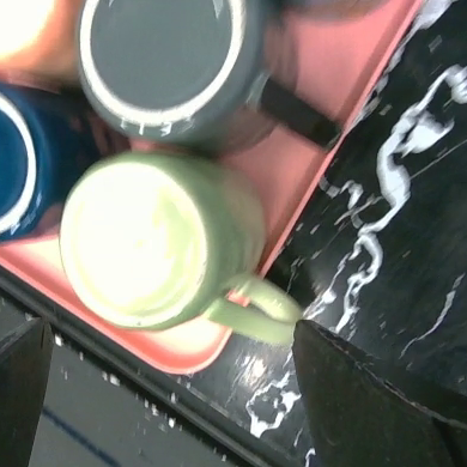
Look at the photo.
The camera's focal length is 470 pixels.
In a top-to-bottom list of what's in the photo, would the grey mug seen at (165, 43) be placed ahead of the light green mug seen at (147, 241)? yes
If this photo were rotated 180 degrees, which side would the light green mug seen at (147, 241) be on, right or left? right
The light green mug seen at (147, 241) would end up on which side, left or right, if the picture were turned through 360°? left
